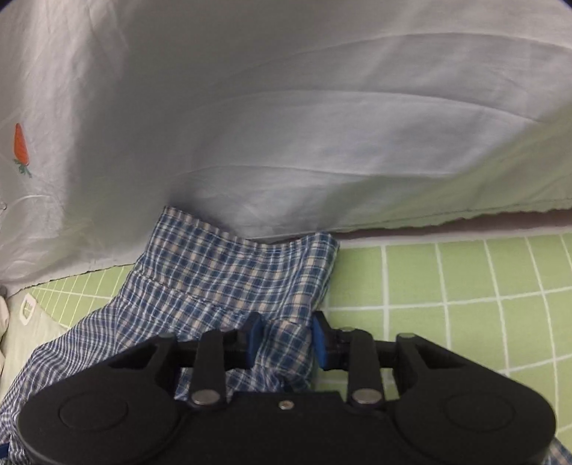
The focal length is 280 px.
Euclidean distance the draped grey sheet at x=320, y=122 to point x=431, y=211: 8.7 cm
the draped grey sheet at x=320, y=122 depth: 12.7 cm
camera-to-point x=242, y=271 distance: 18.7 cm
